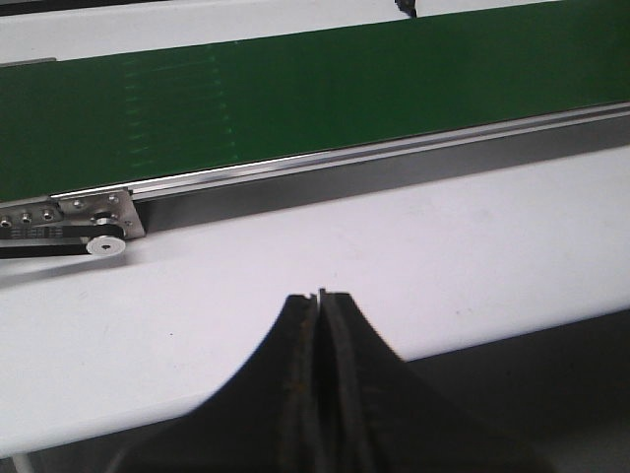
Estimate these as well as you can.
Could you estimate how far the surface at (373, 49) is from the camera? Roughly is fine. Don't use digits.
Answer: Forty-six centimetres
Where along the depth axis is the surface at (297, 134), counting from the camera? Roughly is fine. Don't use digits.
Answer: Forty centimetres
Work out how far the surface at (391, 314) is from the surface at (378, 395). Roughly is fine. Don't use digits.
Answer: Thirty-two centimetres
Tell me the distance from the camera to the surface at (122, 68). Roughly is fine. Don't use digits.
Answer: Forty-three centimetres
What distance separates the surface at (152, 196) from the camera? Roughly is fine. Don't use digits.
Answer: Thirty-eight centimetres
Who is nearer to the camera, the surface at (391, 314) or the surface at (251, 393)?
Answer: The surface at (251, 393)
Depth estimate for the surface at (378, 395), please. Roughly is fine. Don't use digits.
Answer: Seven centimetres
